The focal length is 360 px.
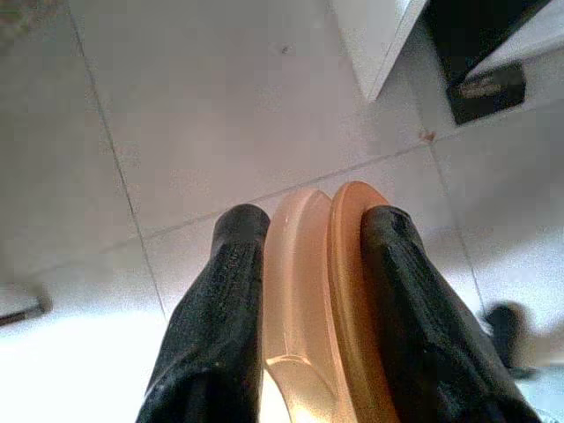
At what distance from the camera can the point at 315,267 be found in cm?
9.0

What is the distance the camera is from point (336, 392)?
0.074m

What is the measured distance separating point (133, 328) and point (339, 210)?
73.5 centimetres

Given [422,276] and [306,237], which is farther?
[306,237]

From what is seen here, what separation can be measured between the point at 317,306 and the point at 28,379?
922 millimetres

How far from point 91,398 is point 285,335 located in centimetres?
85.1

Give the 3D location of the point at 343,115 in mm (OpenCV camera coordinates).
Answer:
(109, -172, 658)

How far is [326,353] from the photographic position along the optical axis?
76 millimetres

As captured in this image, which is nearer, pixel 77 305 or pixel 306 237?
pixel 306 237

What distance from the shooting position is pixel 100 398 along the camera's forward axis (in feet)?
2.418

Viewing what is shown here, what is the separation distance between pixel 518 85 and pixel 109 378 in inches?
36.80

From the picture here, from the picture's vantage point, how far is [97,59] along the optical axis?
0.729m

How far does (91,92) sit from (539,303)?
940mm

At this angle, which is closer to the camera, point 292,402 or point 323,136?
point 292,402

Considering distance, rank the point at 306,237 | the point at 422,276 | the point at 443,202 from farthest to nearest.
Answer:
the point at 443,202
the point at 306,237
the point at 422,276

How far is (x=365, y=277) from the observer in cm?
8.2

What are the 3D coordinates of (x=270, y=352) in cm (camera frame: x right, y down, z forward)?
(-0.3, 3.0, 7.6)

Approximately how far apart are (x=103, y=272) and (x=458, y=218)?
2.253 feet

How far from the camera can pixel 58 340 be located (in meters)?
0.742

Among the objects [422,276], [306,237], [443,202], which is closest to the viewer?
[422,276]

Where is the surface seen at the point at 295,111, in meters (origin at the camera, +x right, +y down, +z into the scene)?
(0.023, -0.181, 0.666)

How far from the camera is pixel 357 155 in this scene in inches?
25.91

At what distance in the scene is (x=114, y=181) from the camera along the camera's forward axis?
0.719m
